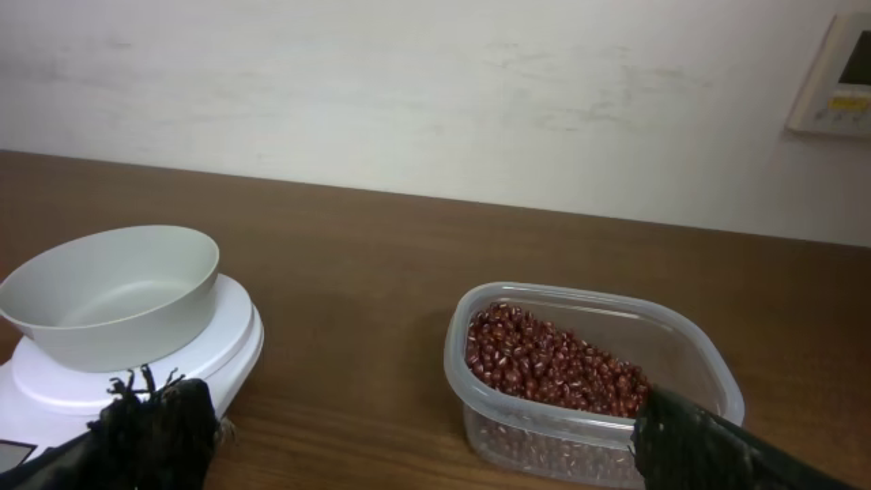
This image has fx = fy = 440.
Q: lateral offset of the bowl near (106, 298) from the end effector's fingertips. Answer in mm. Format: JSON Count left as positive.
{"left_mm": 241}
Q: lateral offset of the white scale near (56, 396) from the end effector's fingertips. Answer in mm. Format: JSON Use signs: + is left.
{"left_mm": 218}
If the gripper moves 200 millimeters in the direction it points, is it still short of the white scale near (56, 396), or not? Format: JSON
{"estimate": false}
